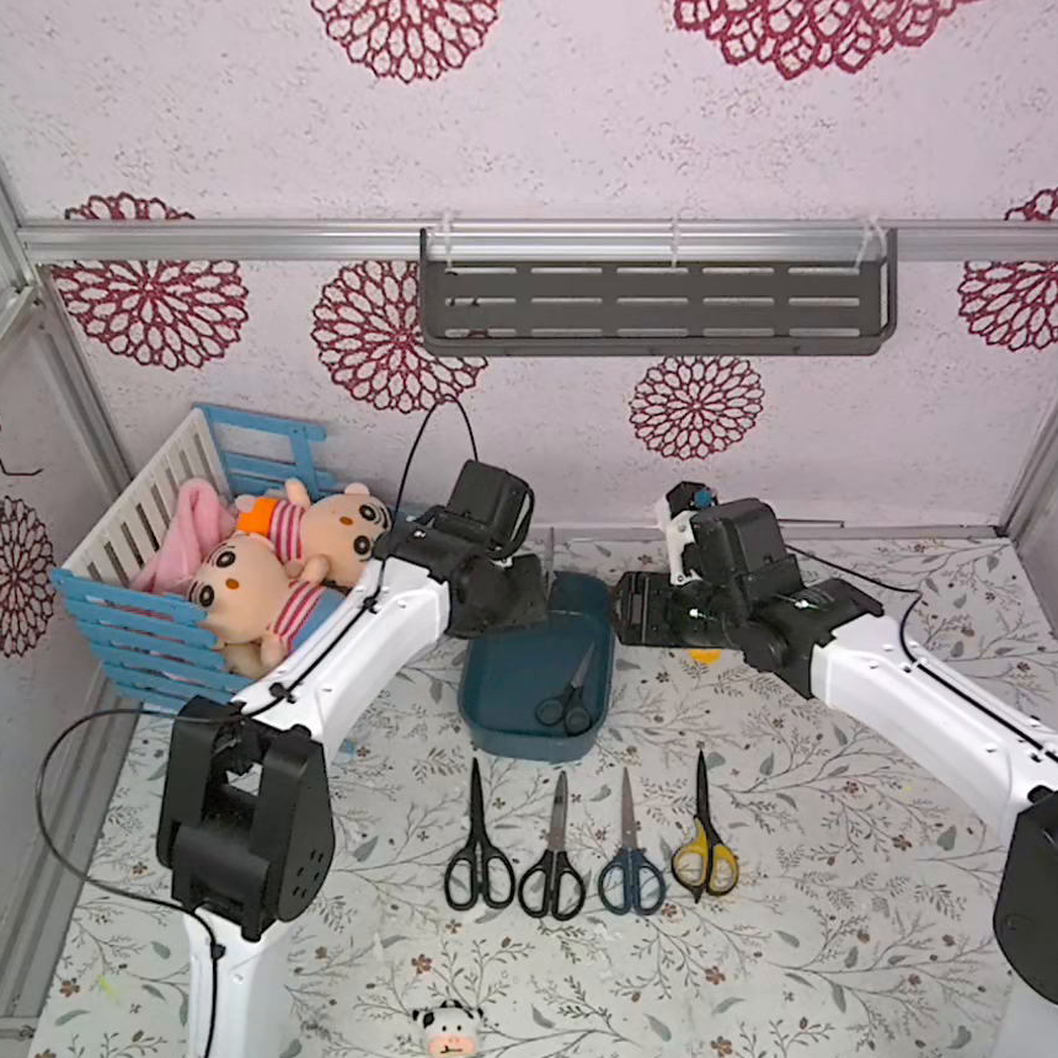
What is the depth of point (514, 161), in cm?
92.0
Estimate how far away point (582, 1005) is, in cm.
85.1
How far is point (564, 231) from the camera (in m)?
0.940
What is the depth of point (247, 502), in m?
1.060
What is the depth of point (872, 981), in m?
0.868
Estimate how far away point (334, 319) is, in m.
1.051
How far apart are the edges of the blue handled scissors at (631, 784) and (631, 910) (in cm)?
13.7
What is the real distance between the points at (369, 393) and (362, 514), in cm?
16.7
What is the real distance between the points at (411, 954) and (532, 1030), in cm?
13.7
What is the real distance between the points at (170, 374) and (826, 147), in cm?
76.9
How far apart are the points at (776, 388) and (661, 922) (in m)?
0.664
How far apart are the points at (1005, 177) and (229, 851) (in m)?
0.974
